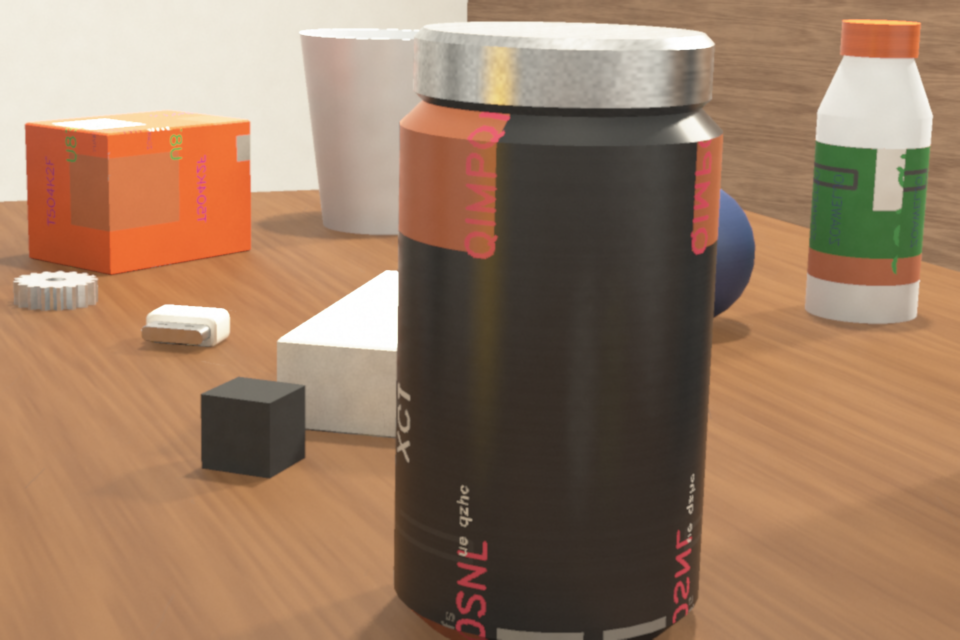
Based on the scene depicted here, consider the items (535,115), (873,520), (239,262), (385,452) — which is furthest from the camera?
(239,262)

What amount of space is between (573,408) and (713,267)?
4.5 cm

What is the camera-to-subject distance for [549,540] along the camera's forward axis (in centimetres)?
35.2

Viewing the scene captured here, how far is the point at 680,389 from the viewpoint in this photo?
1.170 ft

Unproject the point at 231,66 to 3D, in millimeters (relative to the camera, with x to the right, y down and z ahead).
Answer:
(-658, -671, 4638)

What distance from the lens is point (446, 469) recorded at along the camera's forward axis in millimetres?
357

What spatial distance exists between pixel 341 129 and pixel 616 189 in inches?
20.61

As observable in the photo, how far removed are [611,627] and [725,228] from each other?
12.37 inches

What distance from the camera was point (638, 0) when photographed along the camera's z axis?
4758mm

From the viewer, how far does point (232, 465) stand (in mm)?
482

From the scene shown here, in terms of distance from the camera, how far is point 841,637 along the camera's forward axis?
379 millimetres

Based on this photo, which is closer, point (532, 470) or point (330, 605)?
point (532, 470)

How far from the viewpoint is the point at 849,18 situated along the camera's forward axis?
4302 millimetres

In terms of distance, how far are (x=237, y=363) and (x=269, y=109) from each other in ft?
13.85

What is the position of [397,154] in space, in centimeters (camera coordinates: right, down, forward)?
(-4.0, -8.0, 85.0)

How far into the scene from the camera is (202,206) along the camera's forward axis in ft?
2.56

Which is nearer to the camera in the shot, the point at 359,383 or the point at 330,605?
the point at 330,605

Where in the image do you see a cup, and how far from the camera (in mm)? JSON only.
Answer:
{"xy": [358, 122], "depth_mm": 844}

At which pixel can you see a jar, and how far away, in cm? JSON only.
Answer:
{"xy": [554, 328], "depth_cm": 34.3}
